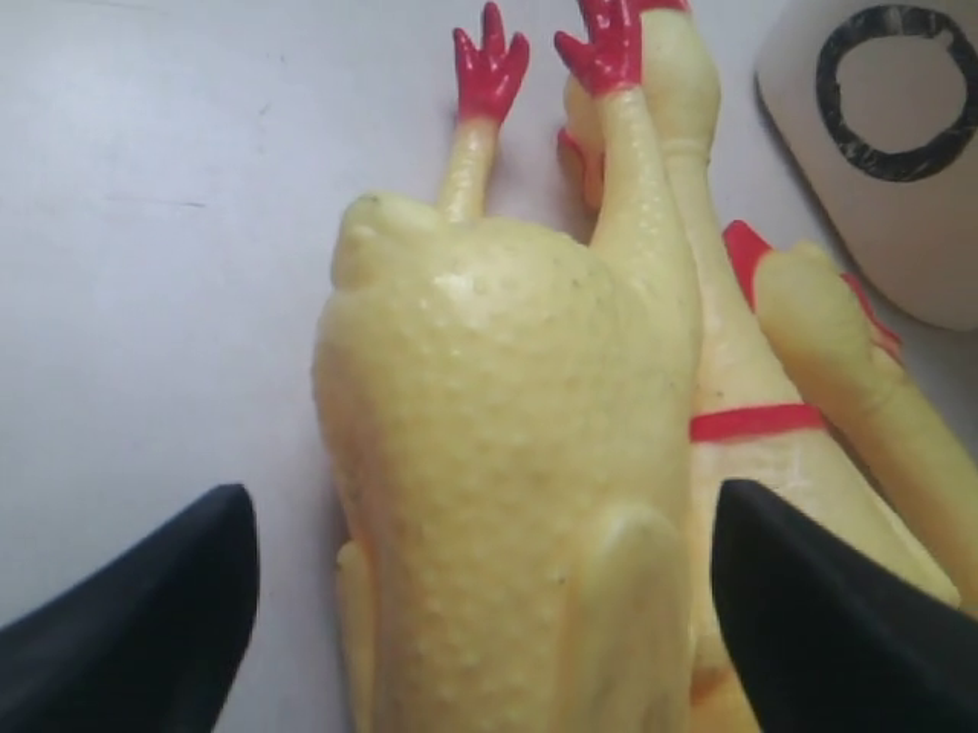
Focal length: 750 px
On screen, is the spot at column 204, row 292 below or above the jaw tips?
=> Above.
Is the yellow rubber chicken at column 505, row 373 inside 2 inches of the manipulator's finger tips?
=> Yes.
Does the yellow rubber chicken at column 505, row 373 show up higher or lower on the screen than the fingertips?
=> Higher.
